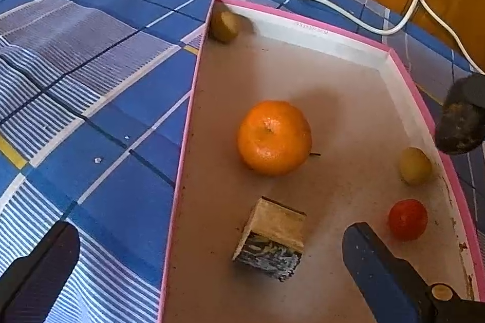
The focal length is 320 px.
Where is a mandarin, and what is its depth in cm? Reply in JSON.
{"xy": [275, 137], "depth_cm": 15.9}
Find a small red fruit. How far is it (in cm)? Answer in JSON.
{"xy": [408, 220], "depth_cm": 15.2}
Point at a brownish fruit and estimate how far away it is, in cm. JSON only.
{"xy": [224, 25], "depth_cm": 24.4}
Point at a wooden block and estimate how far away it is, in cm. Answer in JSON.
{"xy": [272, 238], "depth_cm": 12.2}
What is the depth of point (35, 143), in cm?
16.5
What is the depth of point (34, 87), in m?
0.19
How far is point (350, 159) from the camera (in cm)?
20.1
